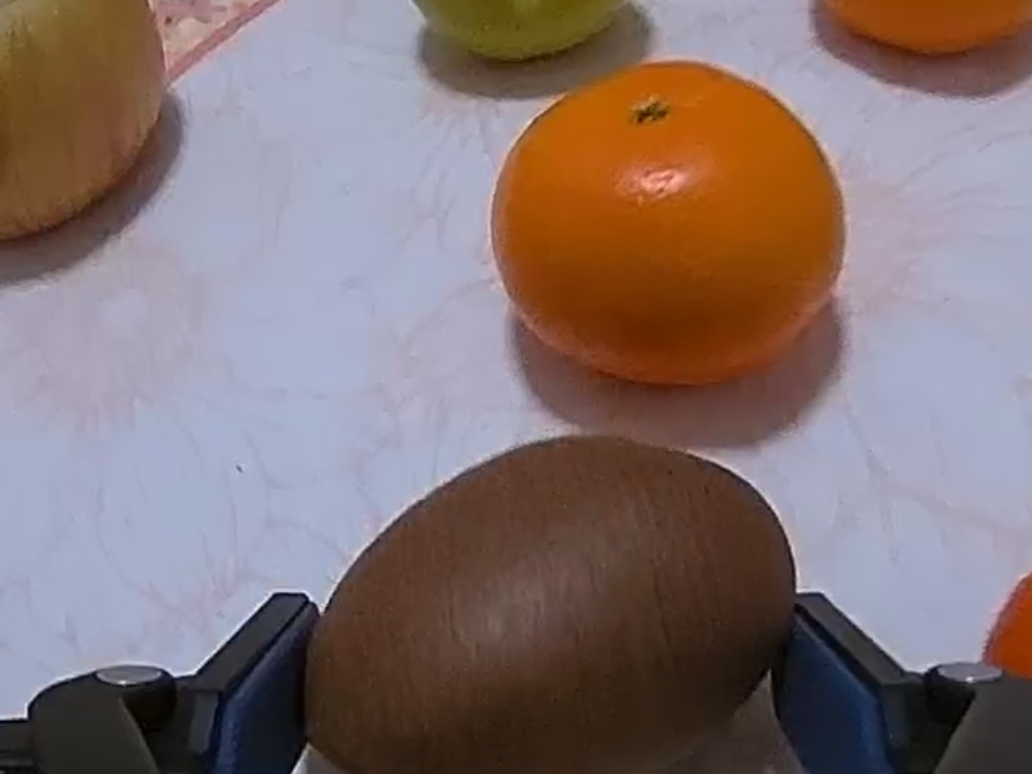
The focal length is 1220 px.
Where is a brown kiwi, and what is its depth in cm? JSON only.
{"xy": [549, 620], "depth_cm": 12.1}
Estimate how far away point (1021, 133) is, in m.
0.246
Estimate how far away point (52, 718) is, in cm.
8.8
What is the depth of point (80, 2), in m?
0.227
